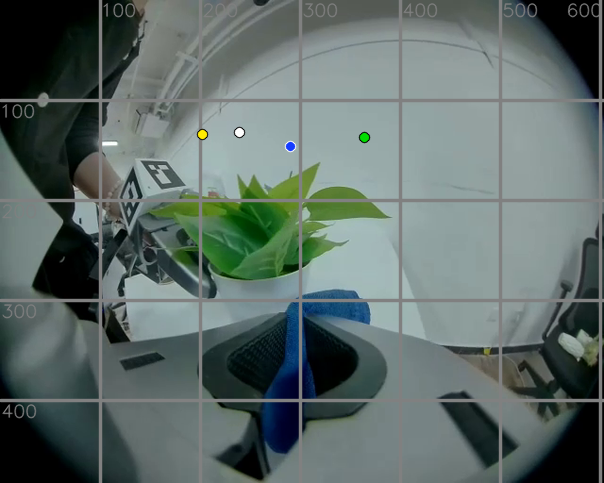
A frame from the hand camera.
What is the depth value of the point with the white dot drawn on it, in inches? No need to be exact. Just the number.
41
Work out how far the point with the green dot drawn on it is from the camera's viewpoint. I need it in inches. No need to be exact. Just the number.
25
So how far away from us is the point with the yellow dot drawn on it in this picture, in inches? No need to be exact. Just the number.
53
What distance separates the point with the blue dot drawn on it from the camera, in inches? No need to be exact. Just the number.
34
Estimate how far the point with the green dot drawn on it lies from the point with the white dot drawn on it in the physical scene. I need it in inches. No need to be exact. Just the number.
43
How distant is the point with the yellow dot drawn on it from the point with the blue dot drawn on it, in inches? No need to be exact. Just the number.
57
